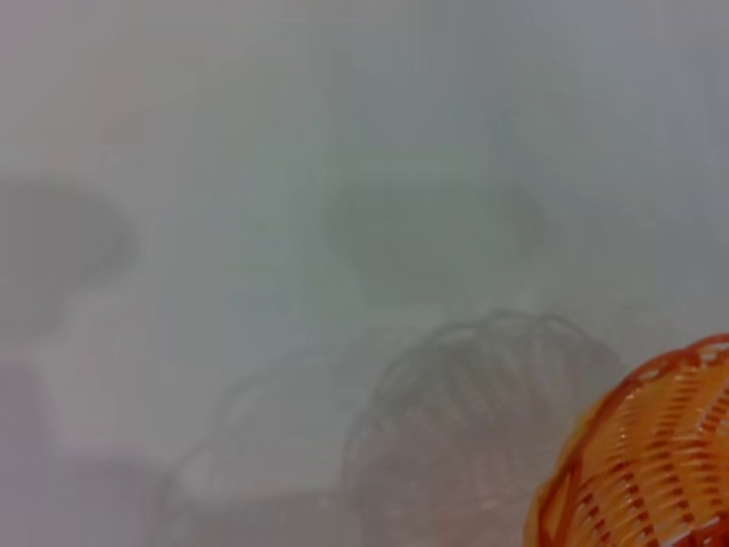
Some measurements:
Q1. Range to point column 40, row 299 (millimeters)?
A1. 208 mm

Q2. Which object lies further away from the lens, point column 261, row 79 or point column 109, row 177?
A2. point column 261, row 79

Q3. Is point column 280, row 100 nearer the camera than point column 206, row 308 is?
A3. nope

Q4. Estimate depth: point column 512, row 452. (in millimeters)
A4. 285 mm

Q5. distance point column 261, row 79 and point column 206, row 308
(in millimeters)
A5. 95 mm

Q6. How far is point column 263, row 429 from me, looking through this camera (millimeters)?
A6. 233 mm

